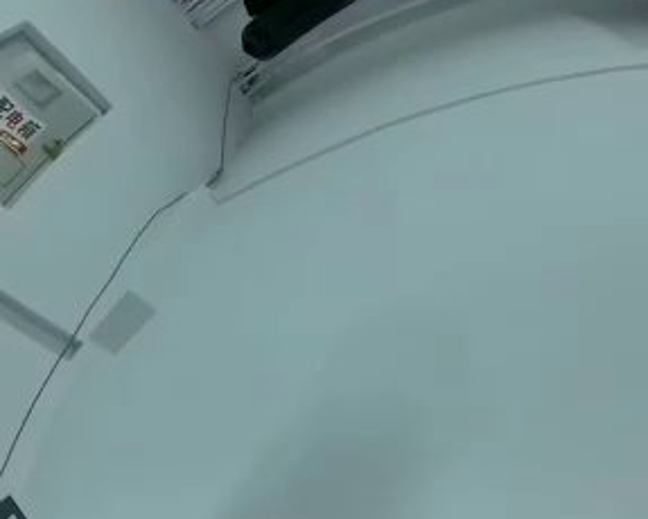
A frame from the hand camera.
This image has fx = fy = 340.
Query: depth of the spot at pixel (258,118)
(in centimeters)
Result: 172.0 centimeters, roughly.
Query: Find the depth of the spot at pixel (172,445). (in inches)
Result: Roughly 20.7 inches from the viewpoint.
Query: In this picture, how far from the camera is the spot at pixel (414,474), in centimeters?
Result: Approximately 30.9 centimeters.
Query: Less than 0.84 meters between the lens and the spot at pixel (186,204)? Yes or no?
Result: No.
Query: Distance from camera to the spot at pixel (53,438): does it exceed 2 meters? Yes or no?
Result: No.
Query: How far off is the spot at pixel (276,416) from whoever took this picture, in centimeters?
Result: Somewhere near 45.8 centimeters.
